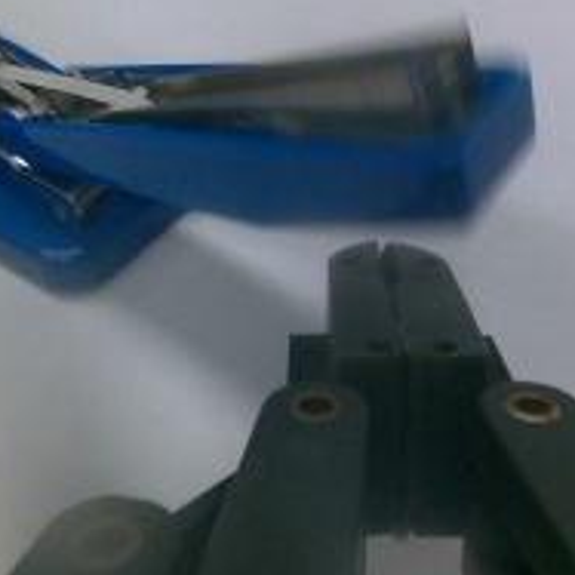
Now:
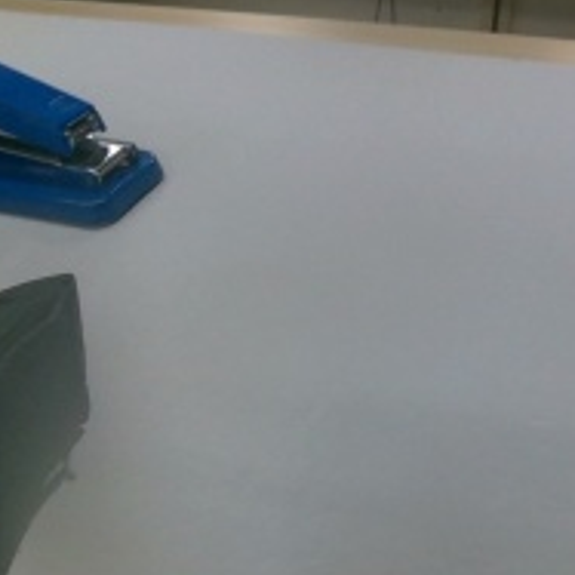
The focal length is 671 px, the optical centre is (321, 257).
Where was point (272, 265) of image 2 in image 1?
hidden
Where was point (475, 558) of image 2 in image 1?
out of view
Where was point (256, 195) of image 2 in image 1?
hidden
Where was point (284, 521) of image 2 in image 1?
out of view
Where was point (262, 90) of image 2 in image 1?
[407, 22]
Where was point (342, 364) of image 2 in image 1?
out of view
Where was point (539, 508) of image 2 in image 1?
out of view
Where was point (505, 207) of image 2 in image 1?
out of view
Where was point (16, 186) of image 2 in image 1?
out of view
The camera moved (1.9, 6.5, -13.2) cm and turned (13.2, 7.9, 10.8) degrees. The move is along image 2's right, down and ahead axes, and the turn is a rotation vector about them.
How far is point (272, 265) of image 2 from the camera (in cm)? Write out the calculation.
In image 1: hidden, so can't triangulate
Estimated depth ~ 24.3 cm
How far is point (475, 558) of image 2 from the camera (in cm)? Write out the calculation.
In image 1: out of view, so can't triangulate
Estimated depth ~ 15.4 cm
